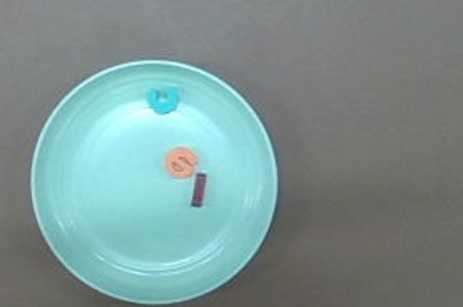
40cm of clearance, enough for the pale mint-green round plate?
Answer: yep
